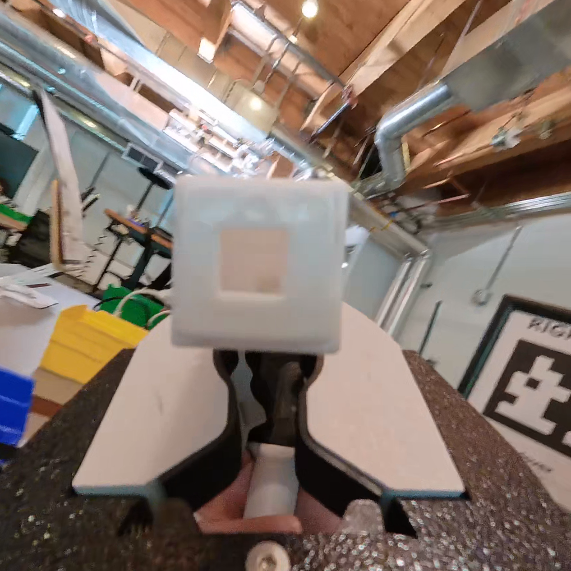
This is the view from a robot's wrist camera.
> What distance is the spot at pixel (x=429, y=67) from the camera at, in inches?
Looks like 125.8 in.
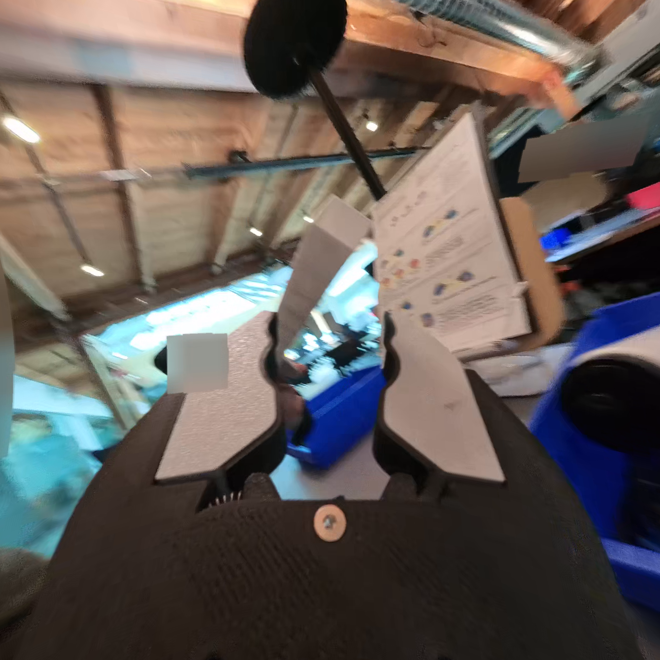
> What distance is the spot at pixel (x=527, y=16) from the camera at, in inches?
Looks like 106.5 in.
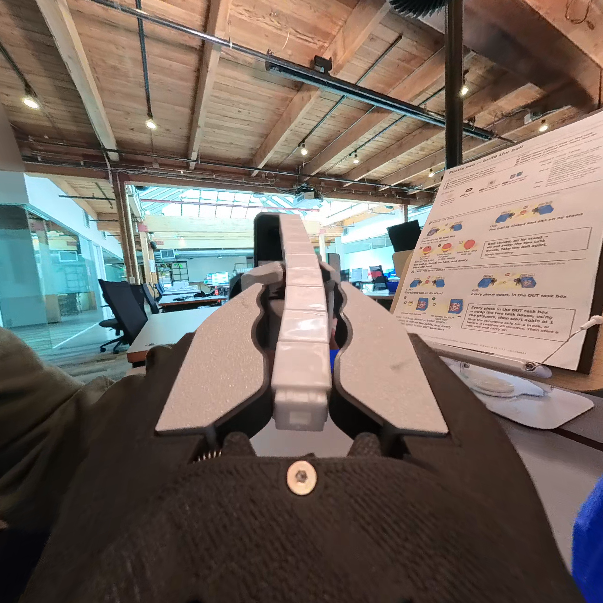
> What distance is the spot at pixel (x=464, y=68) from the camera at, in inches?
Looks like 127.8 in.
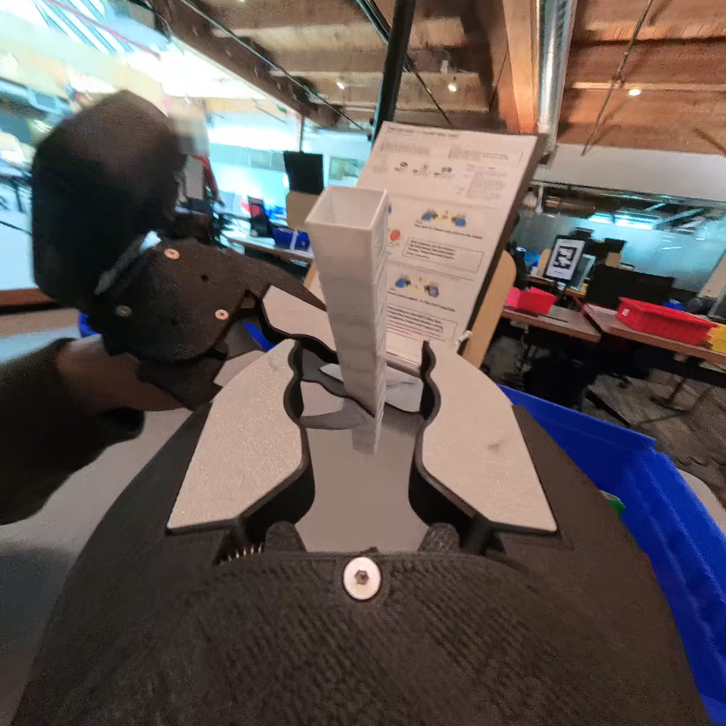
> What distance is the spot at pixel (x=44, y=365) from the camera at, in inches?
Looks like 6.7 in.
